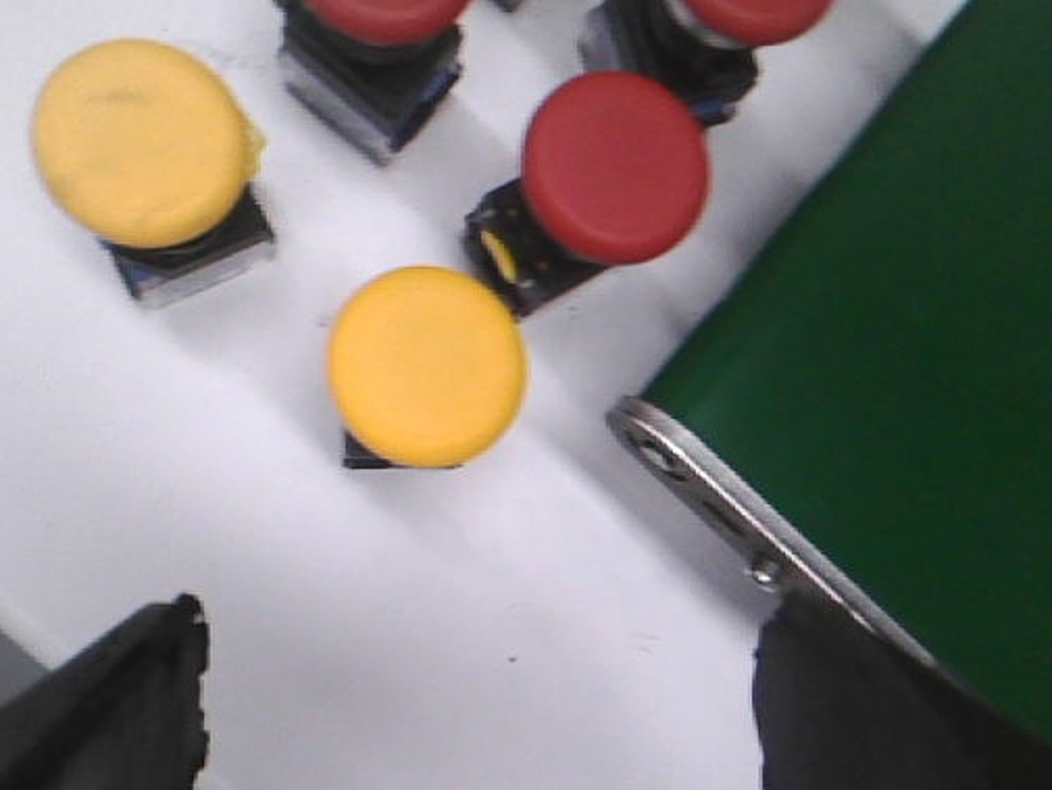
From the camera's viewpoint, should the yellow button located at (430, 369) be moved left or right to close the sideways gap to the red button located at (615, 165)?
Right.

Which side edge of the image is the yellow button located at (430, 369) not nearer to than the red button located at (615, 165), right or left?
Right.

